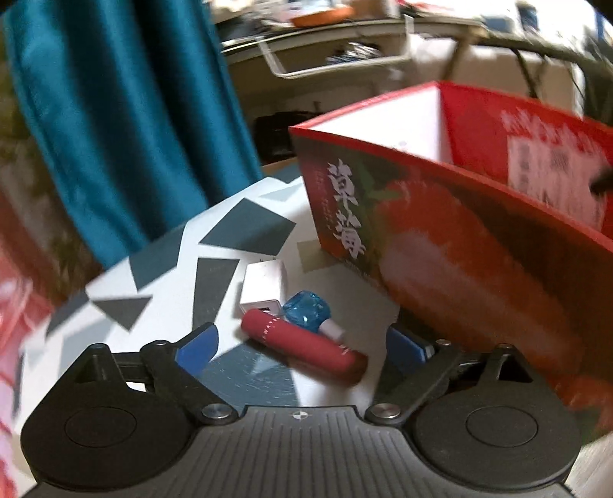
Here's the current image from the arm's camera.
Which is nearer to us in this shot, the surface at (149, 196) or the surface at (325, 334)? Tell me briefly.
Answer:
The surface at (325, 334) is closest.
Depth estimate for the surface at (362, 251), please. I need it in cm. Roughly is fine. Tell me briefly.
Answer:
I'd estimate 22 centimeters.
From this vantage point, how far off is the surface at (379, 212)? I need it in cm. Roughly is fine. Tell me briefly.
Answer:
Depth: 17 centimeters.
